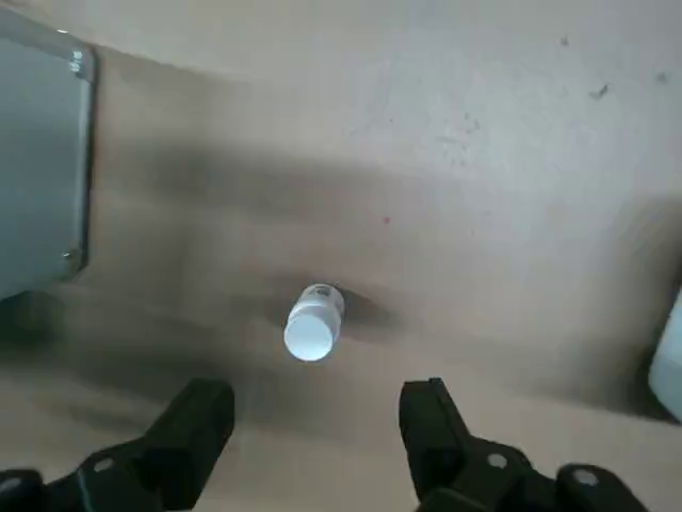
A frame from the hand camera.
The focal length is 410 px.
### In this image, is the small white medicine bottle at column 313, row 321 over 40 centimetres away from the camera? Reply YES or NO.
NO

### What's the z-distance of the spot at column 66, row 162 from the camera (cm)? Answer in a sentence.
The spot at column 66, row 162 has a depth from the camera of 25.9 centimetres.

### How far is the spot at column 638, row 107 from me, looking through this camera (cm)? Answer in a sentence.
The spot at column 638, row 107 lies at roughly 25.0 centimetres from the camera.

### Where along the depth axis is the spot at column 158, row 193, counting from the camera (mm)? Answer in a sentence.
The camera is separated from the spot at column 158, row 193 by 291 millimetres.

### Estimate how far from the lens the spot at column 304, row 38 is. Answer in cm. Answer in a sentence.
The z-distance from the camera to the spot at column 304, row 38 is 25.7 centimetres.

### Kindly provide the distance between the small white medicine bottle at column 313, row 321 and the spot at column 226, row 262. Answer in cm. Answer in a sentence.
The distance separating the small white medicine bottle at column 313, row 321 and the spot at column 226, row 262 is roughly 9.4 centimetres.

